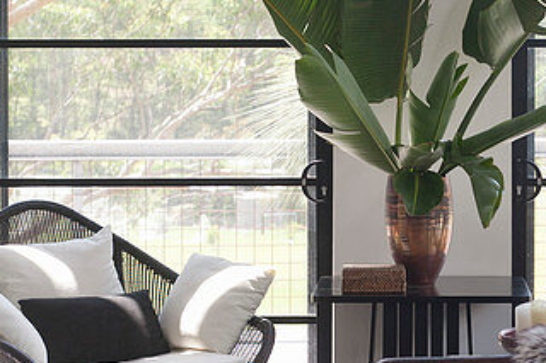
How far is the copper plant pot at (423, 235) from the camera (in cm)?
544.9
